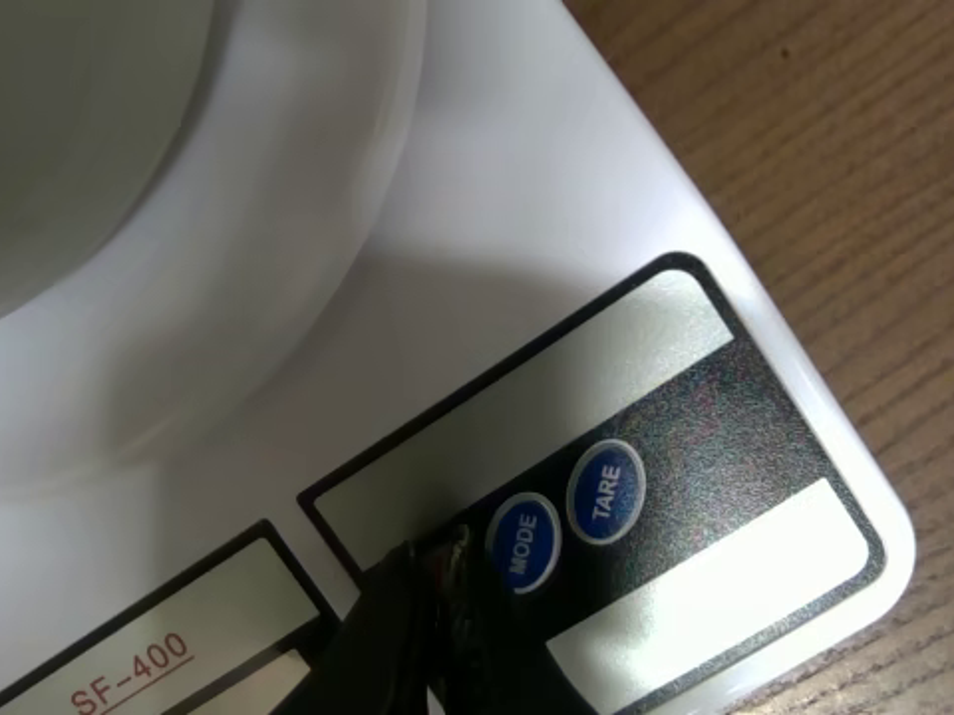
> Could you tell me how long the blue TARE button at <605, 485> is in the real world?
15mm
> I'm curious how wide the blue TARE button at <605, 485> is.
11mm
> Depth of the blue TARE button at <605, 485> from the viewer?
93mm
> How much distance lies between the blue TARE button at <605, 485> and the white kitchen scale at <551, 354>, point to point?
21mm
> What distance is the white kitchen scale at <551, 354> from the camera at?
92mm
